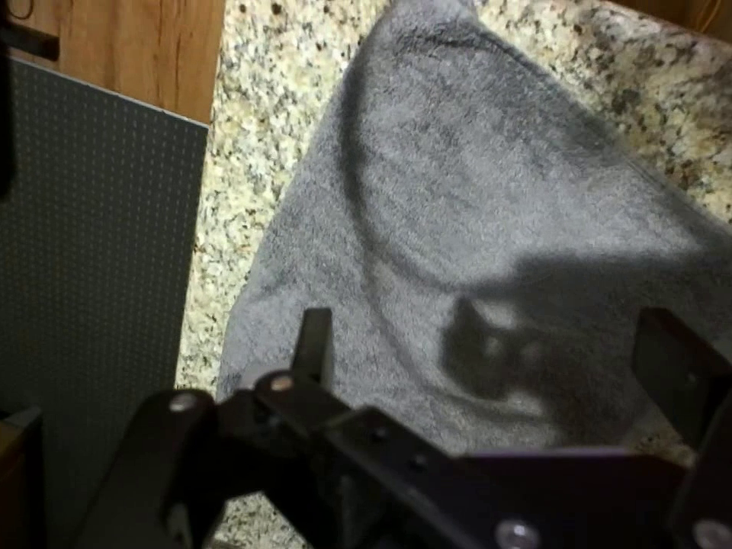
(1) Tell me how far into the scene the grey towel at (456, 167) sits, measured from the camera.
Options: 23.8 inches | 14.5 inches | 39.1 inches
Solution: 14.5 inches
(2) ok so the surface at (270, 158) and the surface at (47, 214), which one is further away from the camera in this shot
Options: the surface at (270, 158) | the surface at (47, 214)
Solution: the surface at (47, 214)
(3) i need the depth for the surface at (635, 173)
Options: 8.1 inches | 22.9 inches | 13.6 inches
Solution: 13.6 inches
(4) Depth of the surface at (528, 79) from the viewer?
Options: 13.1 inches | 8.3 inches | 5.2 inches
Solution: 13.1 inches
